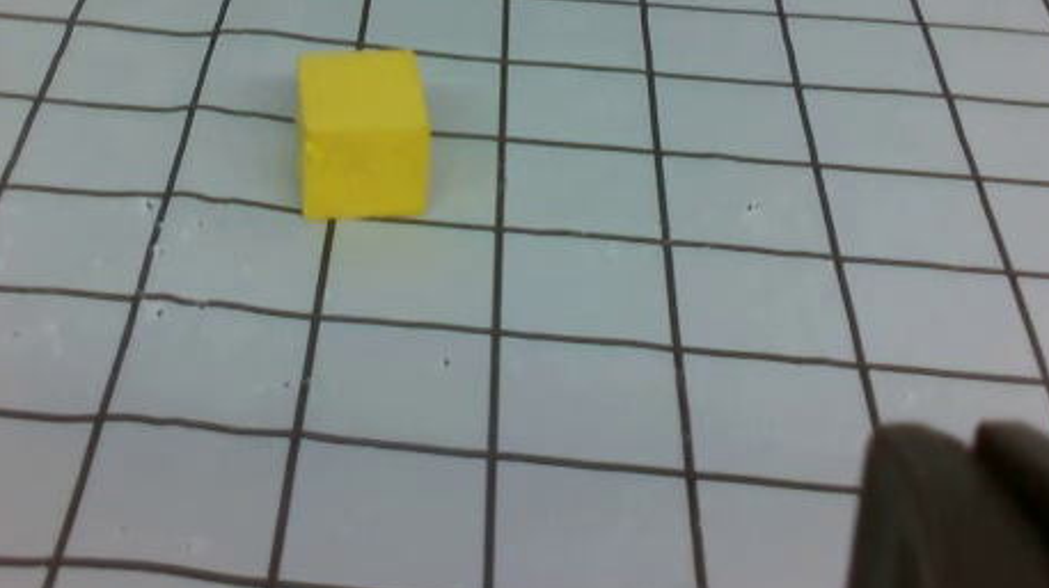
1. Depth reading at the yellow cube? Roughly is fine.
about 0.39 meters
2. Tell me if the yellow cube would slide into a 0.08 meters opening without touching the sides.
yes
